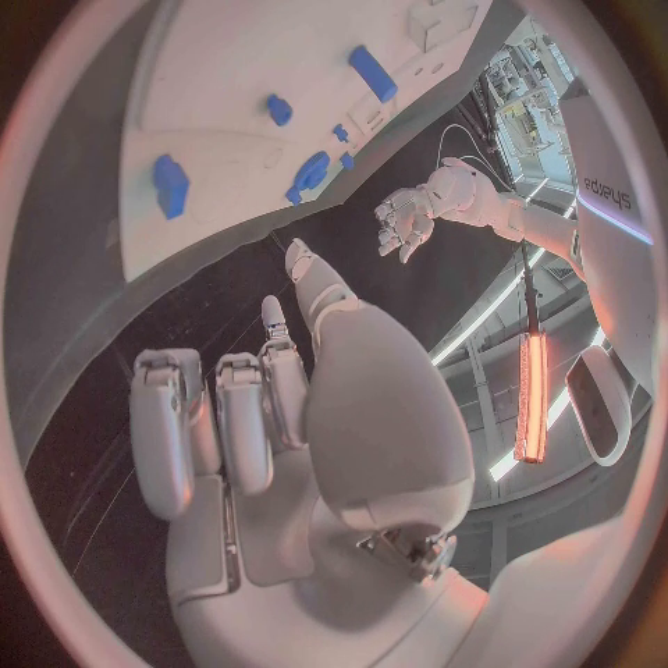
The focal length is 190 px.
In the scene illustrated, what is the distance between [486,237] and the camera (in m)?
1.043

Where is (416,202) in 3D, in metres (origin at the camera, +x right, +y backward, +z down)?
(0.168, -0.301, -0.199)

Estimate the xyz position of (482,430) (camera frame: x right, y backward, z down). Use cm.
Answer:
(221.7, -202.4, 112.7)

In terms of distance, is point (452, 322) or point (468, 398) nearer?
point (452, 322)

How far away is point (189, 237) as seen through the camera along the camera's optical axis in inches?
5.71

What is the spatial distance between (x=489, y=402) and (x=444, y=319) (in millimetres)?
1461

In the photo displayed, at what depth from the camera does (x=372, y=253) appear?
3.629 ft

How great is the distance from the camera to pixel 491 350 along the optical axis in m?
2.379

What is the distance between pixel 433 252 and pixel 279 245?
3.269 ft

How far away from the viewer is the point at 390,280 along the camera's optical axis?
46.52 inches

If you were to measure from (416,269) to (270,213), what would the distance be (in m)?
1.129

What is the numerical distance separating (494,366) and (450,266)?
7.389 ft

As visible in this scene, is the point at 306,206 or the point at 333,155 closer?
the point at 333,155

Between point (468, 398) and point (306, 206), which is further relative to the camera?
point (468, 398)

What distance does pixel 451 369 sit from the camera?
116.77 inches

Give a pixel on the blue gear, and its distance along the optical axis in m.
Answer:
(309, 177), 0.228 m

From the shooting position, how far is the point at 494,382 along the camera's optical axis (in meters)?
2.134

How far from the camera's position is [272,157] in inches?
5.96
